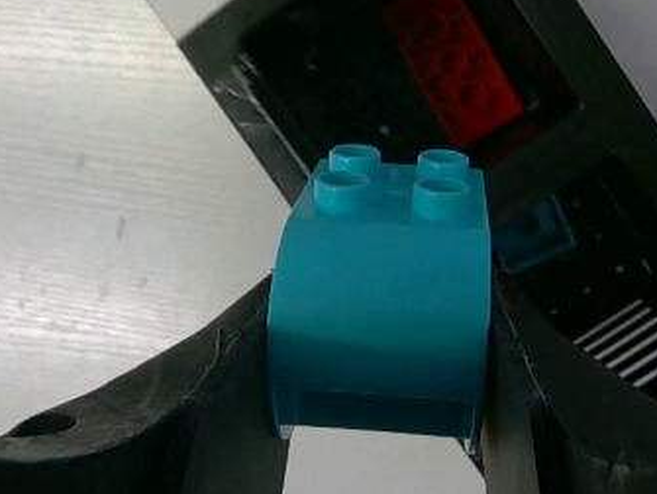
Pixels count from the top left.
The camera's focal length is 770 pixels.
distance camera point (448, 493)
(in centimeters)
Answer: About 39 centimeters.
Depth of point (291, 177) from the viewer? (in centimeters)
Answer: About 24 centimeters.
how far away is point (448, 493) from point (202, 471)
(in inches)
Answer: About 13 inches.
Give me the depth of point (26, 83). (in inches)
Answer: About 15 inches.
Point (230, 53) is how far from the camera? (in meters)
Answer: About 0.23 meters.
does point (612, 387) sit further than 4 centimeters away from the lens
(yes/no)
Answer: Yes.
